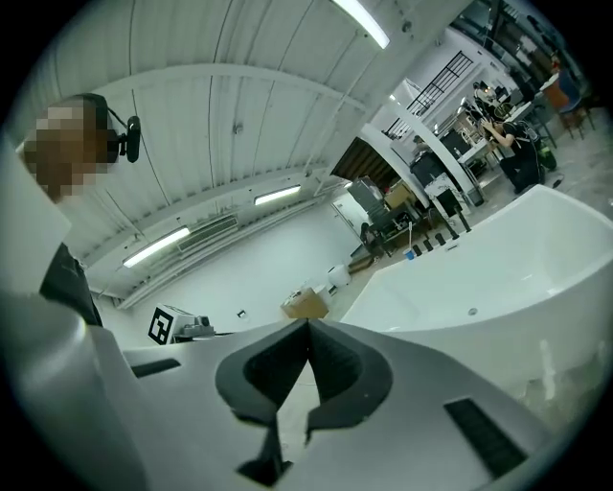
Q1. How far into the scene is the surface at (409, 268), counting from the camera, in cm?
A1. 94.8 cm

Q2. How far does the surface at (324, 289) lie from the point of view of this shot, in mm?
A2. 3086 mm

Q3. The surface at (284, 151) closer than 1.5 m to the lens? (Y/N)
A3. N

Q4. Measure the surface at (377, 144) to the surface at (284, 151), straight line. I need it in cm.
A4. 215.2 cm

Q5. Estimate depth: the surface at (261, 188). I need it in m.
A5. 2.739 m

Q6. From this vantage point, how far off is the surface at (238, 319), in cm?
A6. 269.6 cm

